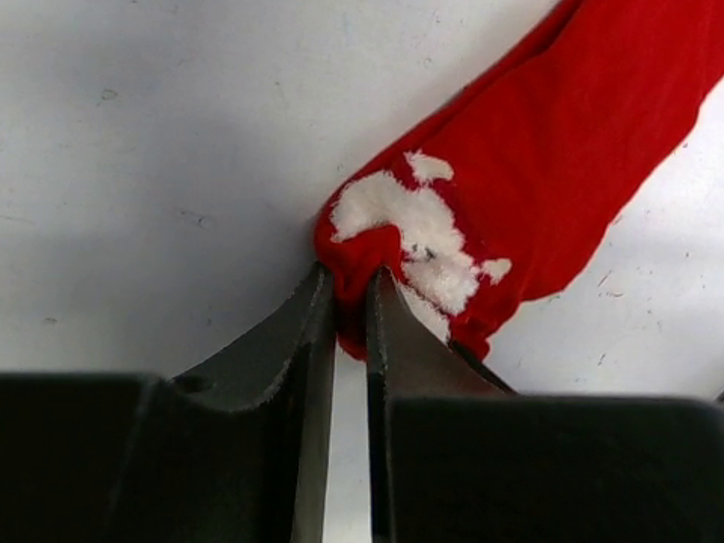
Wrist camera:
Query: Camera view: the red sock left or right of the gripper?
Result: right
